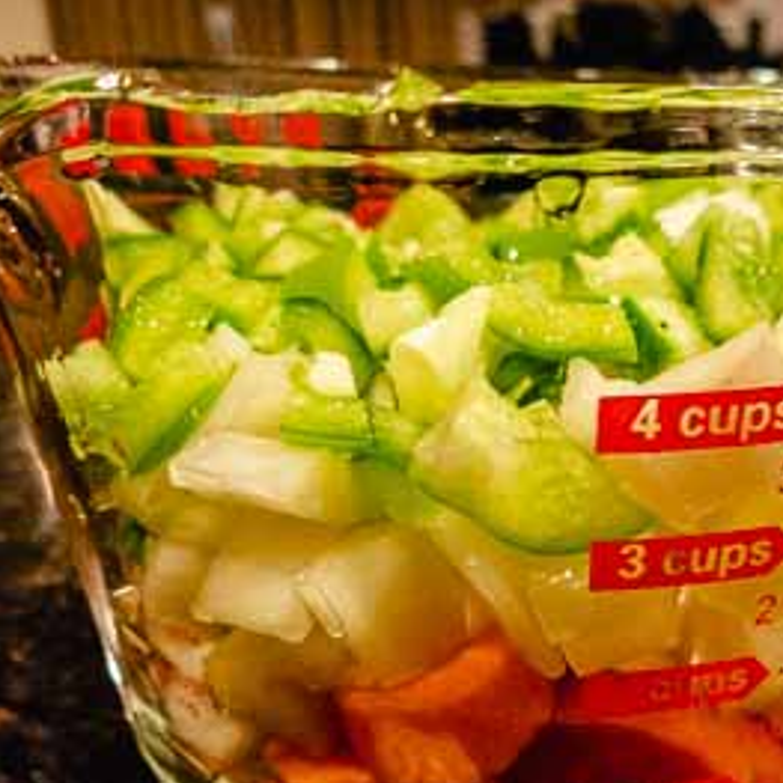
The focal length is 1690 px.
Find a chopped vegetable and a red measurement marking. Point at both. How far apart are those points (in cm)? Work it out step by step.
Chopped vegetable: at (451, 718), depth ≈ 22.1 cm
Red measurement marking: at (704, 421), depth ≈ 21.0 cm
Offset in the image plane ≈ 5.0 cm
Depth offset = 22.1 − 21.0 = 1.1 cm
Distance = √(offset in the image plane² + depth offset²) = √(5.0² + 1.1²) = 5.1 cm
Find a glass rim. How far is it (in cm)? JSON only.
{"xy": [531, 90], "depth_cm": 21.1}
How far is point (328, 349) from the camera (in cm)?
22.6
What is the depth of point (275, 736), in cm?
24.0
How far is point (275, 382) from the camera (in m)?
0.219
